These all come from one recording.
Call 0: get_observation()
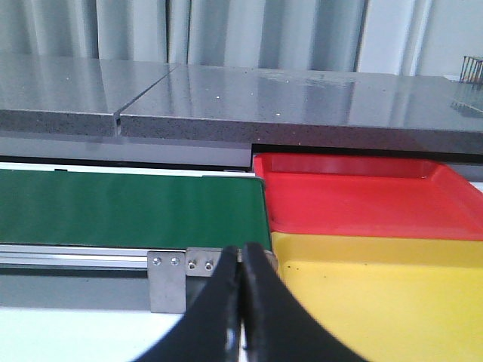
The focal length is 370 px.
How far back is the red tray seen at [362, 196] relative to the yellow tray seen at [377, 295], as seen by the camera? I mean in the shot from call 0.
Approx. 20.2 cm.

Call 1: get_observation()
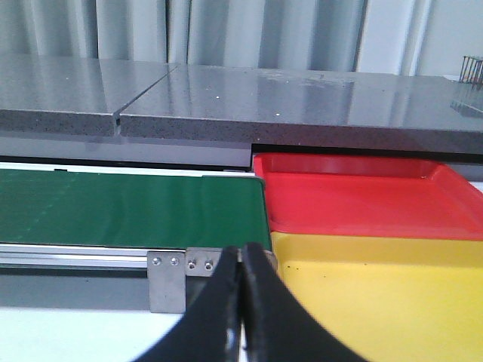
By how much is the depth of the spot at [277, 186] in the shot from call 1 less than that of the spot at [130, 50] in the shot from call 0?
58.4 cm.

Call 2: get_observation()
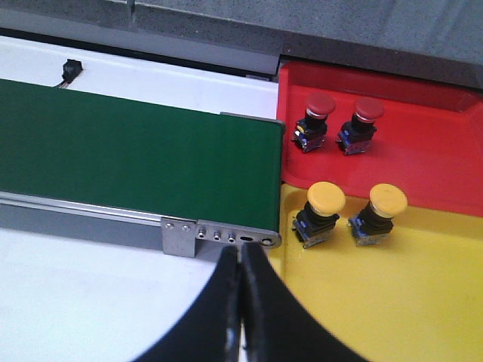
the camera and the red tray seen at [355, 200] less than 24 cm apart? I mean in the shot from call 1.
No.

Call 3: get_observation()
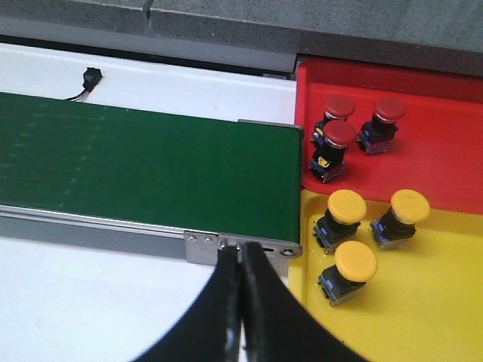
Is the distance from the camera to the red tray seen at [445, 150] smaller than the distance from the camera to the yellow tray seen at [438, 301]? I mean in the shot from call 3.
No.

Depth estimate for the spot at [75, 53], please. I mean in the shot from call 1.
Approx. 120.3 cm.

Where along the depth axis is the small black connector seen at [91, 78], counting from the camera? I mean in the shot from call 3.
Approx. 56.2 cm.

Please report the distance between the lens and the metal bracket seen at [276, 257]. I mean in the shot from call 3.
Approx. 36.4 cm.

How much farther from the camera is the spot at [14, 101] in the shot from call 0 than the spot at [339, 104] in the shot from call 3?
19.2 cm.

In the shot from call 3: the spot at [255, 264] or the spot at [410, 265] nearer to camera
The spot at [255, 264].

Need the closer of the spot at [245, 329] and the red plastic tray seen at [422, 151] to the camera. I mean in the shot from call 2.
The spot at [245, 329].

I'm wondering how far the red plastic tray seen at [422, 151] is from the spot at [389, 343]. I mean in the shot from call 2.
Approx. 28.6 cm.

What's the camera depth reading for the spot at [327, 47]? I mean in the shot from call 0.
Approx. 120.2 cm.

